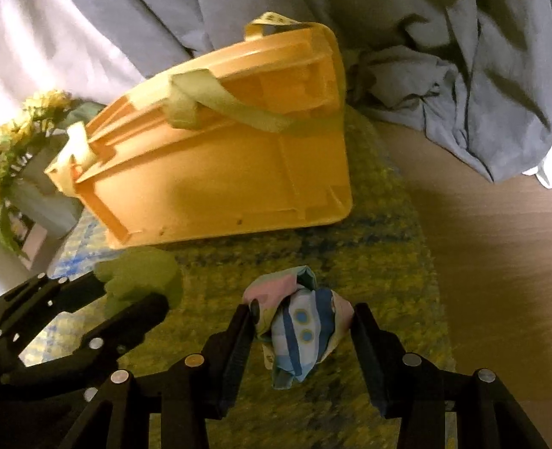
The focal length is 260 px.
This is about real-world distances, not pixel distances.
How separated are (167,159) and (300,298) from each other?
0.154m

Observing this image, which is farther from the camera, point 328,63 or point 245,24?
point 245,24

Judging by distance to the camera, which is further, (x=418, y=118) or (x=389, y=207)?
(x=418, y=118)

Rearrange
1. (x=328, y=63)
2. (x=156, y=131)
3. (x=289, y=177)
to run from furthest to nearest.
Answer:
(x=289, y=177), (x=156, y=131), (x=328, y=63)

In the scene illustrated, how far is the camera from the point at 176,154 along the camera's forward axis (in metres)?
0.185

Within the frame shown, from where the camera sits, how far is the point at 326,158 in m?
0.191

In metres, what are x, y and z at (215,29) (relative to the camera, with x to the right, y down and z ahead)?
(-0.086, -0.255, 0.268)

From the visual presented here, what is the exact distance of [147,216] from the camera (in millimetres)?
252

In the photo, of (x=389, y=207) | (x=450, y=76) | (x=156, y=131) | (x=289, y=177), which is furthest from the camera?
(x=450, y=76)

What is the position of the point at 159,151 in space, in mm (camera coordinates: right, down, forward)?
(-90, -56, 182)

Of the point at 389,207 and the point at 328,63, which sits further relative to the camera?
the point at 389,207

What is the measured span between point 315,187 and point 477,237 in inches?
5.81

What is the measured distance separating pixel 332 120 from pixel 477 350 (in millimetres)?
186

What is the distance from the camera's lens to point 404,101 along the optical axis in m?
0.283

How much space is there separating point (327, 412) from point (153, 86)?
0.401 m

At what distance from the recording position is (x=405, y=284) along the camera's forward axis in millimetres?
167

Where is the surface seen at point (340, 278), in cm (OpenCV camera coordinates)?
(4.8, 4.0, 18.7)

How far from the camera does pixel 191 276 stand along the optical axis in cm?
22.8

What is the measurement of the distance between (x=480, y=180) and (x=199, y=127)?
270mm

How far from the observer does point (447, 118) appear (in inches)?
10.28

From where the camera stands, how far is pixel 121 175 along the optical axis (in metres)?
0.205

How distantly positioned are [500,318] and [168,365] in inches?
10.11

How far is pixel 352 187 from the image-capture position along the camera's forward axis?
0.245 metres
